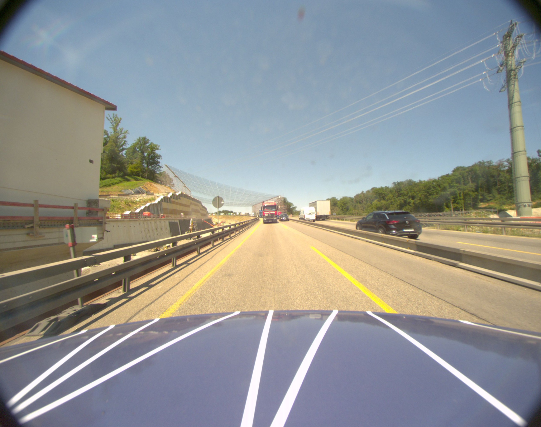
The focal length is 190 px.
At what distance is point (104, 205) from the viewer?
11.0 m

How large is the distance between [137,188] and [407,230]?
94728 mm

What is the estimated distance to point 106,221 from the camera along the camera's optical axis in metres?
11.0

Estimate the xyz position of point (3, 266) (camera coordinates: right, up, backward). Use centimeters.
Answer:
(-1061, -203, -751)

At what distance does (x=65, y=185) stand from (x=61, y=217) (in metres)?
1.61

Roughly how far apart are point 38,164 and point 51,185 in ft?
3.20

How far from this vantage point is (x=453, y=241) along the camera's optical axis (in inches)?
372

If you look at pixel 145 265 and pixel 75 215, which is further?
pixel 75 215

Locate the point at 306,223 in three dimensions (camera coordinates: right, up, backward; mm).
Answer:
(4699, -1048, -25896)

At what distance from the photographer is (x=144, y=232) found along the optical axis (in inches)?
2062

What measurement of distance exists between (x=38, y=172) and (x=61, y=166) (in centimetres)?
104

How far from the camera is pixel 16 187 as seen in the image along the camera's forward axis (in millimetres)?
7592

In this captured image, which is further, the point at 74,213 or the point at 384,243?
the point at 74,213

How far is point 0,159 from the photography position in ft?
23.5

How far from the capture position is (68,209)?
9572mm

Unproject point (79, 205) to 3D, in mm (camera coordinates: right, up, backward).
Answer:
(-10306, 569, -10185)

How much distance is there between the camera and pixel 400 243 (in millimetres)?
7107

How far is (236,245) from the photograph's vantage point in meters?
10.7

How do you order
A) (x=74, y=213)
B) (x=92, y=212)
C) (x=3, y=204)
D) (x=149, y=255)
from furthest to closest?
1. (x=92, y=212)
2. (x=74, y=213)
3. (x=3, y=204)
4. (x=149, y=255)

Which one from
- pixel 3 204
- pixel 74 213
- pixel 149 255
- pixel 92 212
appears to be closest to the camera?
pixel 149 255

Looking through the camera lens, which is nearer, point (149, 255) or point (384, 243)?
point (149, 255)

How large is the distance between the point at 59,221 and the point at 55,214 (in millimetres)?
924

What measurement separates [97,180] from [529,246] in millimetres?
21105
